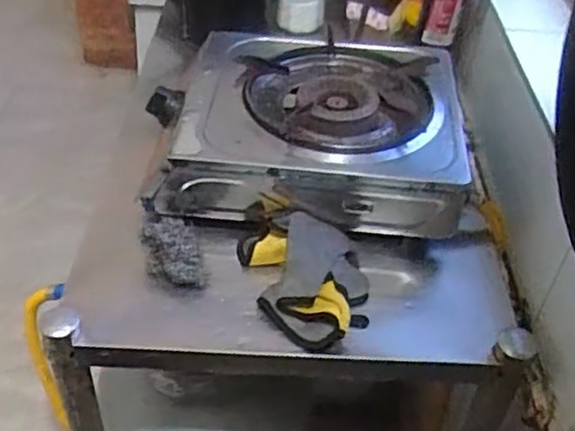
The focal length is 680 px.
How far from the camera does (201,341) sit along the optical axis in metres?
0.664

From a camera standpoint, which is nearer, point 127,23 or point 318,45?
point 318,45

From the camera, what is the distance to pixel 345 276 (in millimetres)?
705

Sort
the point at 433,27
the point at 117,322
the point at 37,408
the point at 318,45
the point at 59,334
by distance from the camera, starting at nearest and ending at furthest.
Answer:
the point at 59,334 → the point at 117,322 → the point at 318,45 → the point at 433,27 → the point at 37,408

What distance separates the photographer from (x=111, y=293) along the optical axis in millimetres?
755

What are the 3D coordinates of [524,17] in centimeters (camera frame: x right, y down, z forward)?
(32.3, -27.0, 93.0)

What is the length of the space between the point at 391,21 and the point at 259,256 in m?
0.567

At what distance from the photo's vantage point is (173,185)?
2.449 ft

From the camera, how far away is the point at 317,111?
0.794m

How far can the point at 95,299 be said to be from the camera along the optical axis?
74.8 cm

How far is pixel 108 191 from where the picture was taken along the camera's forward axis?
1893 millimetres

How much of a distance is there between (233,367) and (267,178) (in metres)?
0.202

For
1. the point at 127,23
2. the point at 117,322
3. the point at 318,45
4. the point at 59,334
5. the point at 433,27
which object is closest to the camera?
the point at 59,334

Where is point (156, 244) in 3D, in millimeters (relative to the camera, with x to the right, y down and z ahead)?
(-139, 31, 721)

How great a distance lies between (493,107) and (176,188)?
50.1 cm

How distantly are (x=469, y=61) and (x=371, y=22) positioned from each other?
19.9 cm

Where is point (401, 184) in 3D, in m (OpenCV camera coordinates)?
(0.121, -0.033, 0.721)

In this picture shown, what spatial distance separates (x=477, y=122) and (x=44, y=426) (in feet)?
3.403

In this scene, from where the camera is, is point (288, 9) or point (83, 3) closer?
point (288, 9)

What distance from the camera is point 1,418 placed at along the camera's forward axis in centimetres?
141.8

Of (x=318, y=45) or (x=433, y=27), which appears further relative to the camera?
(x=433, y=27)

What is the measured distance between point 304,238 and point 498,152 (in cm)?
41.0

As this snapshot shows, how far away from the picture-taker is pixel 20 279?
1683 mm
